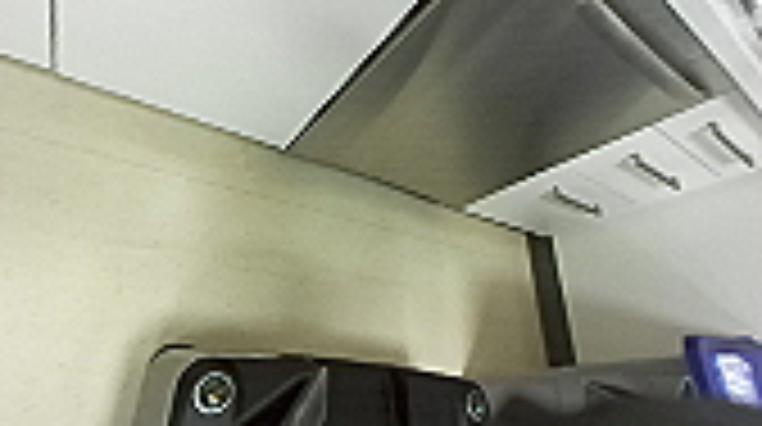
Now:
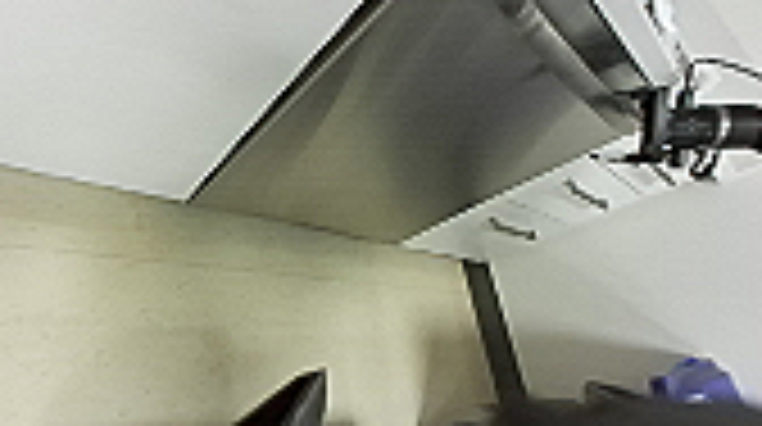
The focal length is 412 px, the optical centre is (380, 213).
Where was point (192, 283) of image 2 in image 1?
[284, 217]
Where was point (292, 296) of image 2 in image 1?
[363, 240]
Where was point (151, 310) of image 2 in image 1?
[253, 233]
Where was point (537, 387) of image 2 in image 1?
[588, 361]
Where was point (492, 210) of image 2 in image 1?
[555, 179]
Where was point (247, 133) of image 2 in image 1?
[334, 95]
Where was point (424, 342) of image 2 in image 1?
[479, 299]
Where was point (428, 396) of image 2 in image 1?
[477, 348]
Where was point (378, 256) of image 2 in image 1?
[444, 217]
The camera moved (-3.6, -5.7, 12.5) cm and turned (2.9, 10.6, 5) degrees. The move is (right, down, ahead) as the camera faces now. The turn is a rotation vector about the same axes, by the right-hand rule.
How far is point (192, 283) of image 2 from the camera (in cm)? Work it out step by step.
Same point in image 1: (284, 217)
Lens distortion: small
Corrected for the turn = (284, 217) rotated by (-2.9, -10.6, -5) degrees = (200, 251)
Disparity in y = 251 - 283 = -32 px
Pixels from centre = 251 - 213 = 38 px
Depth = (focal length * move down - pixels from centre * move ahead) / disparity = (412 * (-5.7) - 38 * 12.5) / (-32) = (-2348.4 - 475) / (-32) = -2823.4 / (-32) = 88.2 cm
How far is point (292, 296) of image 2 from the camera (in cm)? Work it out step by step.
Same point in image 1: (363, 240)
Lens distortion: small
Corrected for the turn = (363, 240) rotated by (-2.9, -10.6, -5) degrees = (288, 267)
Disparity in y = 267 - 296 = -29 px
Pixels from centre = 267 - 213 = 54 px
Depth = (focal length * move down - pixels from centre * move ahead) / disparity = (412 * (-5.7) - 54 * 12.5) / (-29) = (-2348.4 - 675) / (-29) = -3023.4 / (-29) = 104.3 cm
